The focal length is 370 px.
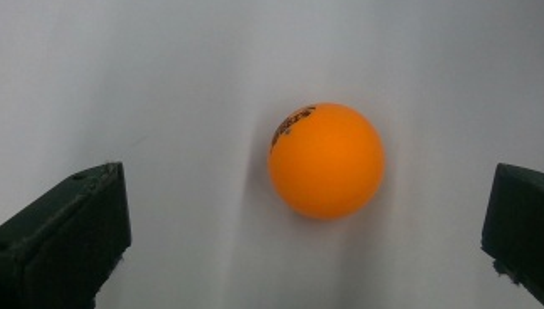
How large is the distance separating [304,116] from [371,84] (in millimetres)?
52

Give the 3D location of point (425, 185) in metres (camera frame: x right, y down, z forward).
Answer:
(0.061, 0.012, 0.144)

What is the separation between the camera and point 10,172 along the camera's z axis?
16.5 centimetres

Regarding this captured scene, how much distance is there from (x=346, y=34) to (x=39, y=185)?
0.152m

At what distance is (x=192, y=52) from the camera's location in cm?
16.7

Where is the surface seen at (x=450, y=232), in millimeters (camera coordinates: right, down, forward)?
(69, 30, 139)

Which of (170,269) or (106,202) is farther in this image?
(170,269)

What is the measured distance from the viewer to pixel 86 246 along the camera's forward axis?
0.228 ft

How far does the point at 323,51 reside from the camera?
16.0 cm

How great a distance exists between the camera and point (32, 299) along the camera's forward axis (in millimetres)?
56

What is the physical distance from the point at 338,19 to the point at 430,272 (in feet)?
0.369

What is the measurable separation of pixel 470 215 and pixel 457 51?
6.9cm

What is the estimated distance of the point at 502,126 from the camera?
0.145 meters

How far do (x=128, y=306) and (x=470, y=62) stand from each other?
17.3 centimetres

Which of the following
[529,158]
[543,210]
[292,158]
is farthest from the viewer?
[529,158]

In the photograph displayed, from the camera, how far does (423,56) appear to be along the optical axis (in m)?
0.154

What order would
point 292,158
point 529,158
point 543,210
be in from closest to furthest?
1. point 543,210
2. point 292,158
3. point 529,158

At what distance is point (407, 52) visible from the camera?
0.156 metres

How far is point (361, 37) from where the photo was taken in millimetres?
159

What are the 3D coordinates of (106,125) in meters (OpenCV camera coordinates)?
(-0.075, -0.013, 0.165)

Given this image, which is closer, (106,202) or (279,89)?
(106,202)

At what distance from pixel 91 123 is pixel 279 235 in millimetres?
99

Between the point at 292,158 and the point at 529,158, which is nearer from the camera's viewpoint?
the point at 292,158
